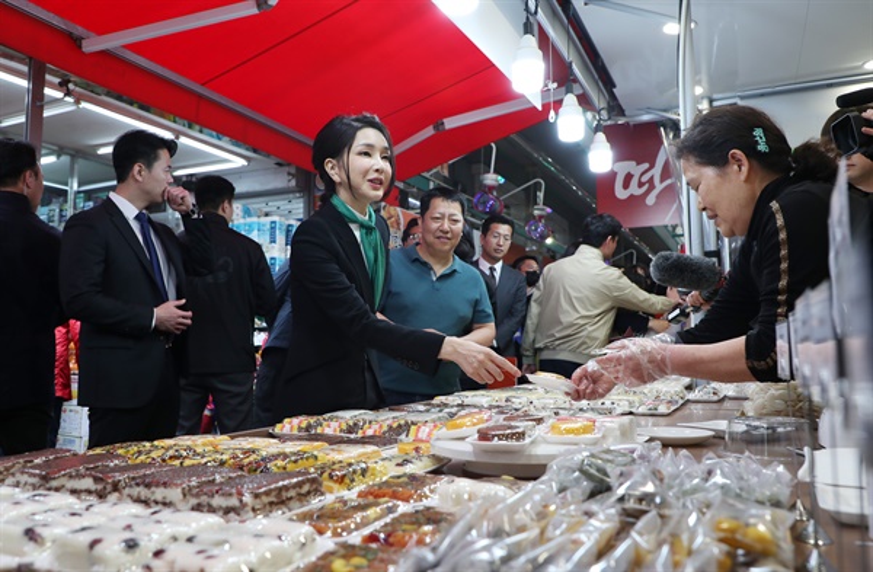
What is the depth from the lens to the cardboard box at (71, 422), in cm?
460.9
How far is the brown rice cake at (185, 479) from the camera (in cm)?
101.2
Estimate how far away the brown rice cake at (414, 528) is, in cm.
83.4
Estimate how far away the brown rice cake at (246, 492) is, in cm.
97.0
